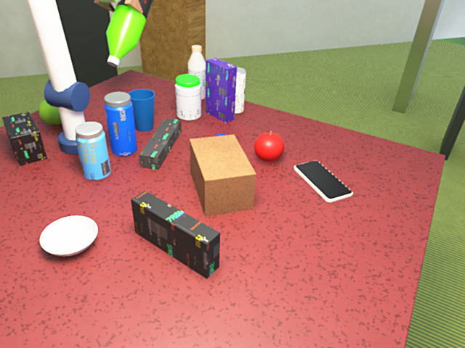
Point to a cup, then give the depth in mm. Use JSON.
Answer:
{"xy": [143, 109], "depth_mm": 1063}

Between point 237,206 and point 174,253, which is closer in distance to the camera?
point 174,253

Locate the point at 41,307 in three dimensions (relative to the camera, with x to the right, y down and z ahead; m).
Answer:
(-0.311, 0.216, 0.638)

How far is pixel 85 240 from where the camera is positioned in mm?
757

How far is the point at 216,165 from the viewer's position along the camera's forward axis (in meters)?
0.820

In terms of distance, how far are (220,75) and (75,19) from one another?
1.330 meters

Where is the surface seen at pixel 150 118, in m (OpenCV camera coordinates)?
(-0.228, -0.155, 1.096)

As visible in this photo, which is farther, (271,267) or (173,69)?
(173,69)

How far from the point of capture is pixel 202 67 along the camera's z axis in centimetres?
124.4

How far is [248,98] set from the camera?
3.118m

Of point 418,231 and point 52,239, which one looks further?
point 418,231

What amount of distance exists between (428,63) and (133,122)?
386.5 cm

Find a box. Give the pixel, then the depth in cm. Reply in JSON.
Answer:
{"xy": [25, 138], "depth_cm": 92.7}

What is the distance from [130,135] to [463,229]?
175.4 cm

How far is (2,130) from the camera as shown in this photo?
1090 millimetres

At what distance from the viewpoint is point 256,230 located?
80.3cm

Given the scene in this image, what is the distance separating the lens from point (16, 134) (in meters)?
0.922

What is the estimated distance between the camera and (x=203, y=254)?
26.19 inches

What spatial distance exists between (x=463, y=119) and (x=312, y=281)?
2.075 m
